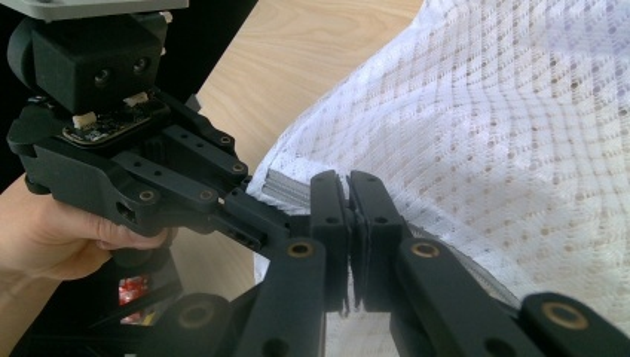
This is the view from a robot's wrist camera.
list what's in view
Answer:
white mesh fabric with a grey zipper, two black grippers, a hand, a wooden tabletop
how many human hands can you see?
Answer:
one
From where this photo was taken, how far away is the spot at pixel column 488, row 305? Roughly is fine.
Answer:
5 cm
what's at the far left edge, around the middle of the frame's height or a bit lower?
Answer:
a person's hand
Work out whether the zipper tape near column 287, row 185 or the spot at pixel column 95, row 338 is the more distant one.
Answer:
the spot at pixel column 95, row 338
